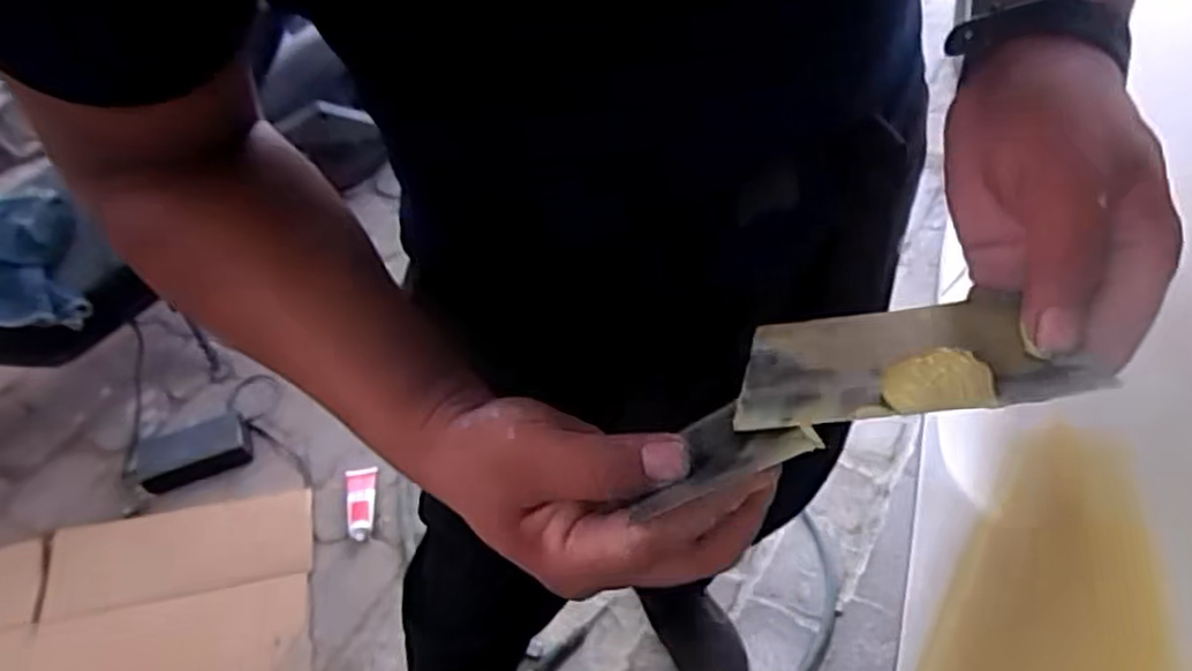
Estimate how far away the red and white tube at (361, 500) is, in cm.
137.4
